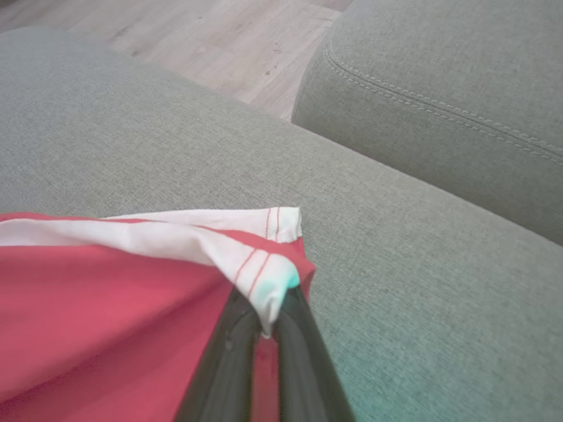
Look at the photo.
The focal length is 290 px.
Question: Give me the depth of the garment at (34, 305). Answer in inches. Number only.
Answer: 5.0

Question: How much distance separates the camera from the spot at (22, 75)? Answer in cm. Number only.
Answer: 28.2

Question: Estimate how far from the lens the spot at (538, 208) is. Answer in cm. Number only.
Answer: 24.0

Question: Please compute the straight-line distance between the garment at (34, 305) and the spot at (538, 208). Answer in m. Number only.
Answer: 0.350

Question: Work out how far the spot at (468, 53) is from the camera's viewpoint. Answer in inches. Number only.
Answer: 10.2

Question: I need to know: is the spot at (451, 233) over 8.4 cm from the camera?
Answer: yes

